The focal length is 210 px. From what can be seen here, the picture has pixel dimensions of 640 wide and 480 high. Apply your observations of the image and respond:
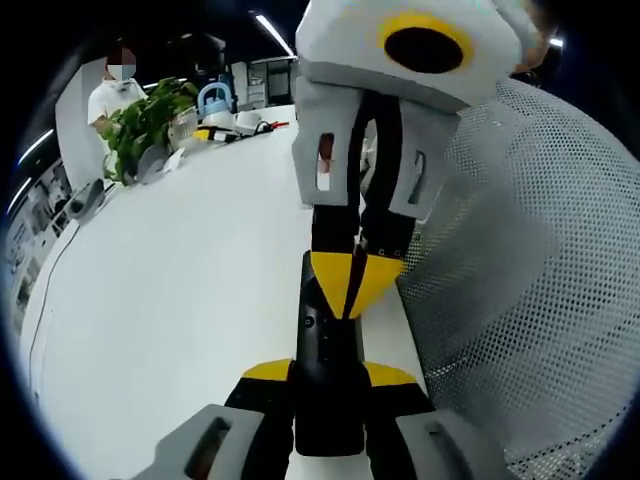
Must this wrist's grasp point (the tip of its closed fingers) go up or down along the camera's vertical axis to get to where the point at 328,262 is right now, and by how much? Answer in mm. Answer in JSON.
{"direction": "up", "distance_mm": 48}

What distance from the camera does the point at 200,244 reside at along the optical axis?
0.199m

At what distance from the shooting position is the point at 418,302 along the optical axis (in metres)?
0.169

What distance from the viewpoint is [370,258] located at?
0.098 metres

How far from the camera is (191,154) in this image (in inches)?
18.22

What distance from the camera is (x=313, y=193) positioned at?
0.087 m

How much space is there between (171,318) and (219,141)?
0.515 meters

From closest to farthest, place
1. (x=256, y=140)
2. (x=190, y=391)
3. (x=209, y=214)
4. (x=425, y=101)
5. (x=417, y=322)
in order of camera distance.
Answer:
(x=425, y=101) < (x=190, y=391) < (x=417, y=322) < (x=209, y=214) < (x=256, y=140)

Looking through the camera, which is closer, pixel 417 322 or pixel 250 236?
pixel 417 322

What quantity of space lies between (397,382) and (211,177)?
1.316 ft

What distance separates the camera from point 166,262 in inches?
7.08

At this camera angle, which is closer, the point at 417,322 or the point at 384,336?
the point at 384,336

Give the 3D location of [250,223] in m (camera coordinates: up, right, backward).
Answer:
(0.039, -0.091, -0.221)

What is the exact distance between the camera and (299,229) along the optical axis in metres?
0.215

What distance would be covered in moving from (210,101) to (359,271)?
0.733m

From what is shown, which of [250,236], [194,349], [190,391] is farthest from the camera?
[250,236]

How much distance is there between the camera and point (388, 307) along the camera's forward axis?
0.153 m

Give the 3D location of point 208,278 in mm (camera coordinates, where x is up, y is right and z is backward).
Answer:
(-19, -112, -169)

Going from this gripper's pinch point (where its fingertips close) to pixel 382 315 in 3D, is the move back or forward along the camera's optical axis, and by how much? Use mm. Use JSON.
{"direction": "forward", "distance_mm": 25}

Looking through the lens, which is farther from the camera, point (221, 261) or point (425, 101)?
point (221, 261)

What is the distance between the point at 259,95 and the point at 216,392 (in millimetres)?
5816

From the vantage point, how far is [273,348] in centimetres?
13.0

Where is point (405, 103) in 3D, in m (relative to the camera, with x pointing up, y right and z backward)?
(0.069, 0.033, -0.071)

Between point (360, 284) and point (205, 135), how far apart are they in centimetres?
58.1

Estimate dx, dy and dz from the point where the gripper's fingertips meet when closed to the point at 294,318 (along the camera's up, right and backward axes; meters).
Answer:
(0.007, -0.024, -0.022)

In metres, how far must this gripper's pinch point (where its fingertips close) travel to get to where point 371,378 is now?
0.048

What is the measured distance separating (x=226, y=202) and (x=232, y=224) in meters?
0.059
